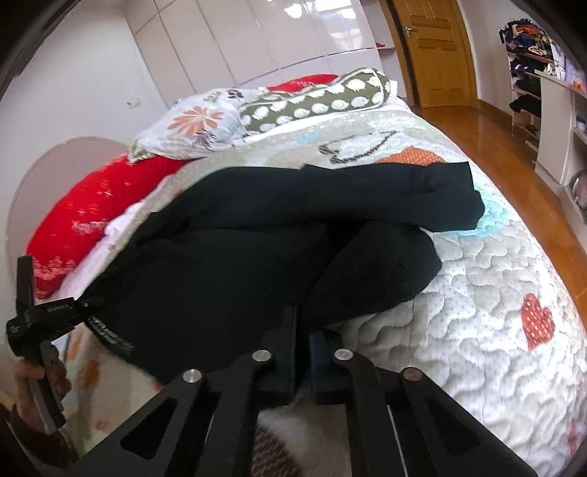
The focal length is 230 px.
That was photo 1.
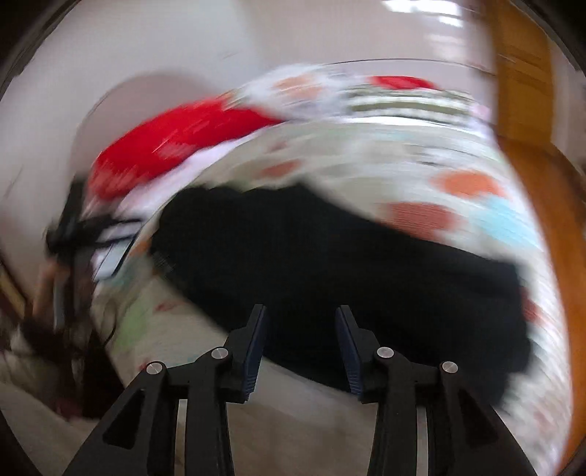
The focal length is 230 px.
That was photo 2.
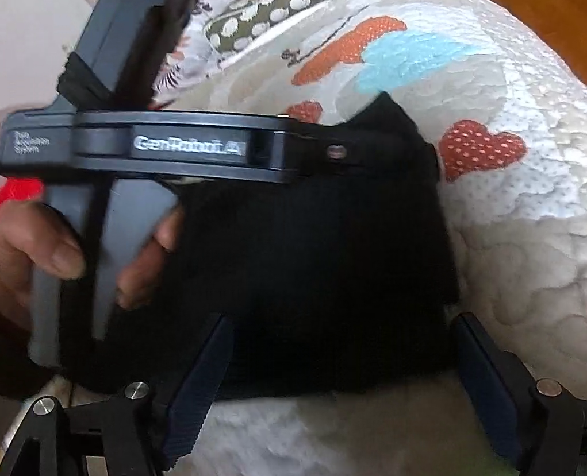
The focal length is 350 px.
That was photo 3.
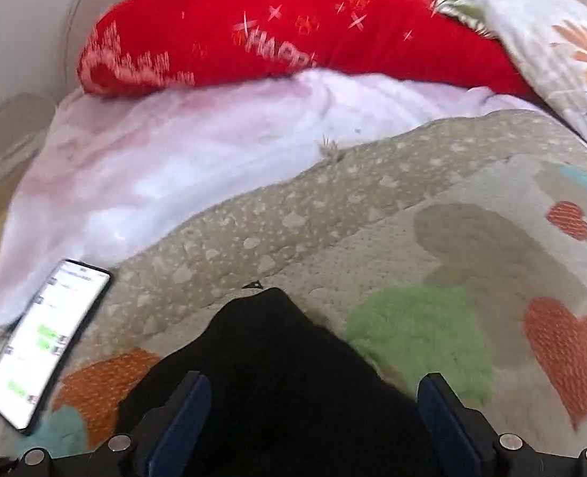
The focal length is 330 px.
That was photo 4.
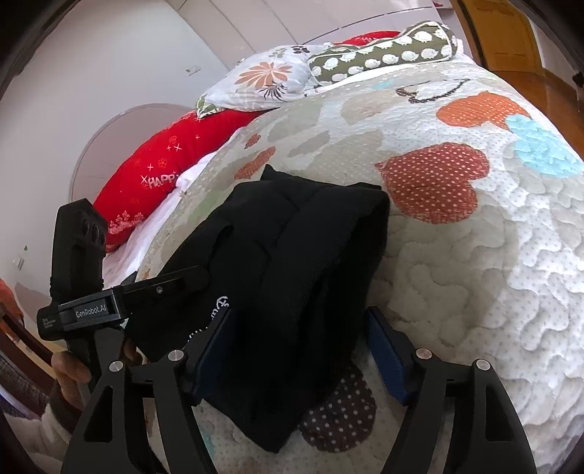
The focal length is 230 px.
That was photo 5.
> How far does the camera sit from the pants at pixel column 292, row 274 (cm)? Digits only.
11.2
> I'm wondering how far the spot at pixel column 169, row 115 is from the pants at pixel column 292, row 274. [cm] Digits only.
208.5
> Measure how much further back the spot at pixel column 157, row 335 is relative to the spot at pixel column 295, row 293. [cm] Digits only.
3.6
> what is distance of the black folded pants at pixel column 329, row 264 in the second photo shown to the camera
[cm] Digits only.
21.7
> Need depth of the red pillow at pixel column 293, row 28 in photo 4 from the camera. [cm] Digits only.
45.6
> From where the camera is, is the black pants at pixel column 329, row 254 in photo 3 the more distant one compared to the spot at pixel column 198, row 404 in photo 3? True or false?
True.
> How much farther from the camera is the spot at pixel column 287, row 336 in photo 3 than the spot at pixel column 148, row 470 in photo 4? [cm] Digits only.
9.2
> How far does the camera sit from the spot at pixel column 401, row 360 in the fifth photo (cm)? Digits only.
6.9
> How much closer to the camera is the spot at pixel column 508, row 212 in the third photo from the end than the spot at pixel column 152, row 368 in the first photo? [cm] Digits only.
2.7
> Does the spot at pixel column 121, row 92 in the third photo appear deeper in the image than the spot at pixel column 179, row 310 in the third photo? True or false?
False.
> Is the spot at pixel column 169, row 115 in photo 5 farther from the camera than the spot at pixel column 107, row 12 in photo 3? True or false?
True.
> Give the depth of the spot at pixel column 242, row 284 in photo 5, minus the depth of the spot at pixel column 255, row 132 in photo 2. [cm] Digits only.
-61.7
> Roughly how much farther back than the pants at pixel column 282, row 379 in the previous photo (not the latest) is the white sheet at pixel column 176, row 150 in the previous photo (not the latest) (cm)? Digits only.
26.5
